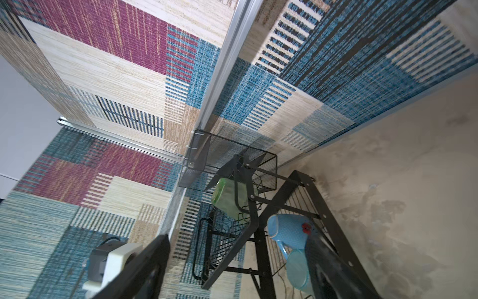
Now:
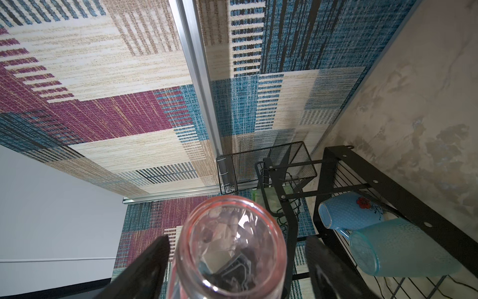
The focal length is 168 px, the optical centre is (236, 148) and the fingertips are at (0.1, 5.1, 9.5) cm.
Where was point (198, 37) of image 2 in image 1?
[257, 10]
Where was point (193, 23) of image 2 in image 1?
out of view
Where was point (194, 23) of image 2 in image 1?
out of view
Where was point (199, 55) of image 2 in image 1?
[245, 27]
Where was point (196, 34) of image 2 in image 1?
[256, 6]
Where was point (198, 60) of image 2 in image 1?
[241, 30]
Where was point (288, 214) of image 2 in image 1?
[252, 213]
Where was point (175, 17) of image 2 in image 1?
out of view
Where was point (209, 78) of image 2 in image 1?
[238, 54]
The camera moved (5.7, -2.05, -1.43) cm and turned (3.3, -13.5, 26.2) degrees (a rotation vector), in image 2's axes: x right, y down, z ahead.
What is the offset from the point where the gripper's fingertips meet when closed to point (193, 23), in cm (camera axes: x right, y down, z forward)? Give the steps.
Match in image 1: out of view, so can't triangulate
Estimated depth ~ 22.9 cm
Right of the camera ~ -5.8 cm
Down from the camera ~ -15.8 cm
Offset = (right, down, depth) - fingertips = (-5.8, -15.8, 22.9) - (0.1, 5.1, 9.5) = (-5.9, -20.9, 13.4) cm
Is that point where the fingertips would close? no
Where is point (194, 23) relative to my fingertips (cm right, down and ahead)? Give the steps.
Match in image 1: out of view, so can't triangulate
Estimated depth ~ 22.7 cm
Right of the camera ~ -5.6 cm
Down from the camera ~ -15.7 cm
Offset = (right, down, depth) - fingertips = (-5.6, -15.7, 22.7) - (0.1, 5.1, 9.5) = (-5.7, -20.8, 13.2) cm
Is that point where the fingertips would close? no
